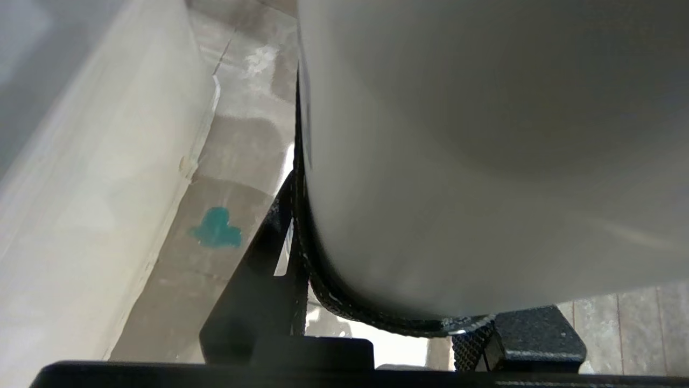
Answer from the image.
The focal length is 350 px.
[request] Tell me: the spot at pixel (212,205) or the spot at pixel (168,337), which is nearer the camera?
[reply] the spot at pixel (168,337)
[request] Tell me: the spot at pixel (256,187) or the spot at pixel (164,346), which is nearer the camera?
[reply] the spot at pixel (164,346)
[request] Tell me: the spot at pixel (149,340) or the spot at pixel (233,208), which is nearer the camera?
[reply] the spot at pixel (149,340)
[request] how far is it the spot at pixel (256,187) to the spot at pixel (168,337)
(in inches)
[reply] 7.0 inches
[request] what is distance of the spot at pixel (227,237) to the camera
(in inches)
[reply] 15.0 inches
[request] Length of the straight line joining the spot at pixel (233,208) and the spot at pixel (227,237)? (in inches)
[reply] 1.4 inches
